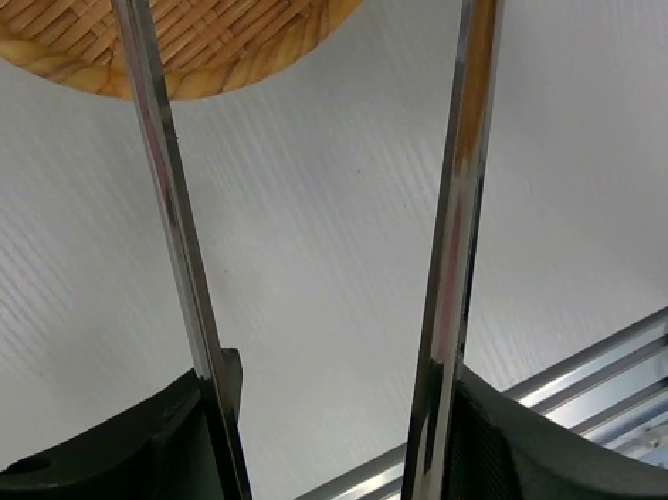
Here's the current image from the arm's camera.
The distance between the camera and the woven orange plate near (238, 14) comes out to 7.3 in.
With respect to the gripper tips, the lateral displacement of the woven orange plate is 1.2 in left.
